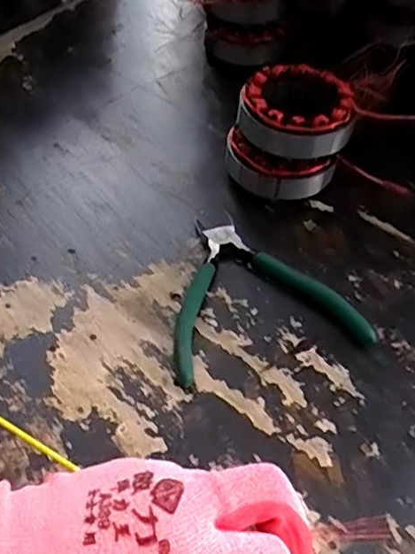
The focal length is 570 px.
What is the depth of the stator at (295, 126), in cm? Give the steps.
Opposite edges: (236, 113), (355, 113)
Physical size across the line of sight ~ 9.2 cm
Apparent size = 355 - 236 = 119 px
Distance = focal length * physical size / apparent size = 570 * 9.2 / 119 = 44.1 cm
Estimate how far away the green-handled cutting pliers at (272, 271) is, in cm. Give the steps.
Opposite edges: (174, 332), (376, 333)
Physical size across the line of sight ~ 14.2 cm
Apparent size = sqrt((376 - 174)**2 + (333 - 332)**2) = 202 px
Distance = focal length * physical size / apparent size = 570 * 14.2 / 202 = 40.1 cm
